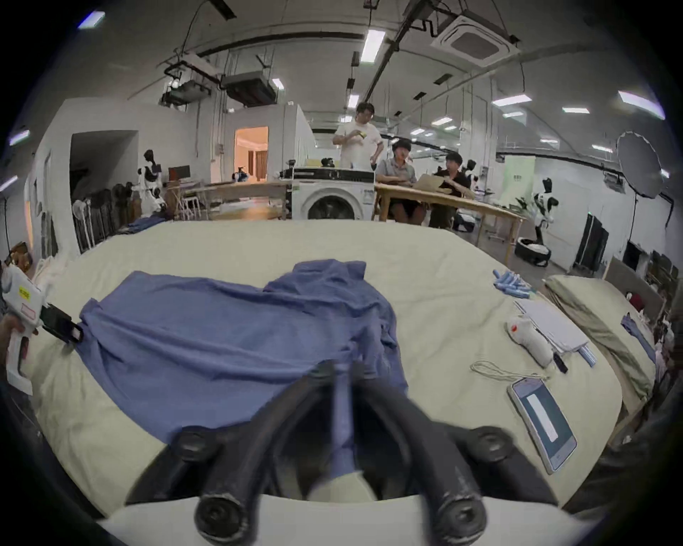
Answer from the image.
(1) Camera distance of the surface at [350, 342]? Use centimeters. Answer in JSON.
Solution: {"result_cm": 26.7}
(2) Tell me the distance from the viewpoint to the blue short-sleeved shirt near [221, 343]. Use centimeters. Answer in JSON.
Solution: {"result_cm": 24.3}
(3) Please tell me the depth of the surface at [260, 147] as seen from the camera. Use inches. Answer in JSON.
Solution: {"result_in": 207.9}
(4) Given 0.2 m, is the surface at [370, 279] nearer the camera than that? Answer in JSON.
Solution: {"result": false}
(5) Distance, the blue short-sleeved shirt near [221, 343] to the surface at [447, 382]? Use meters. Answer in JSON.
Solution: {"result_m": 0.314}
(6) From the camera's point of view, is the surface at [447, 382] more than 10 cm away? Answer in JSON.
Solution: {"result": true}
